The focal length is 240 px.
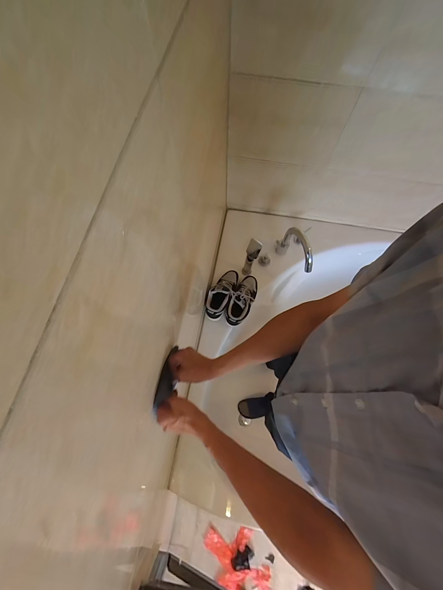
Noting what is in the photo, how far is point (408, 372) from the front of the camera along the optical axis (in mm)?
214

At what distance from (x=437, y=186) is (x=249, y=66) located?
2.860 ft

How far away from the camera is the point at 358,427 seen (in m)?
0.262

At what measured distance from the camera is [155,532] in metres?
1.332

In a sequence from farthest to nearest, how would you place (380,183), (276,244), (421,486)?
(276,244), (380,183), (421,486)

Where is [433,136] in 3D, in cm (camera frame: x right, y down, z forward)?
(71.8, -53.7, 80.6)

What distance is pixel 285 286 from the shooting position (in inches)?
51.61

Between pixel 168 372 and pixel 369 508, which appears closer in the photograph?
pixel 369 508

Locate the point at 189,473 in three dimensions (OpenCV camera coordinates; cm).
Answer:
(-13.3, 73.7, 98.5)

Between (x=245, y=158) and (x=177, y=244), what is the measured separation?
58.6cm

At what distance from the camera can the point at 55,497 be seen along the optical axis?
1193mm

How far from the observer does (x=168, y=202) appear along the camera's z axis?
3.921ft

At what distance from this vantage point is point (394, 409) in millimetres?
222

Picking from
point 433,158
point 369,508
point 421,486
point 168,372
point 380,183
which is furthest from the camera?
point 380,183

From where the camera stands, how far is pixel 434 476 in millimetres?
180

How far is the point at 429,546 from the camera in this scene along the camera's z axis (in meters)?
0.179

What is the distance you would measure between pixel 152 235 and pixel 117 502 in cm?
148.1

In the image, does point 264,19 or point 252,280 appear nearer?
point 264,19

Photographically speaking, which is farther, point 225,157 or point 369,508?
point 225,157

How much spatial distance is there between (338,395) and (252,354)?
8.25 inches

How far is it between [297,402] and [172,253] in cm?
116.9

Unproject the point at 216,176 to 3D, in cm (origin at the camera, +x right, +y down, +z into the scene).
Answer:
(-2.5, -56.4, 112.8)

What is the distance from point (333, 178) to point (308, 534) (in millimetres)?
1126
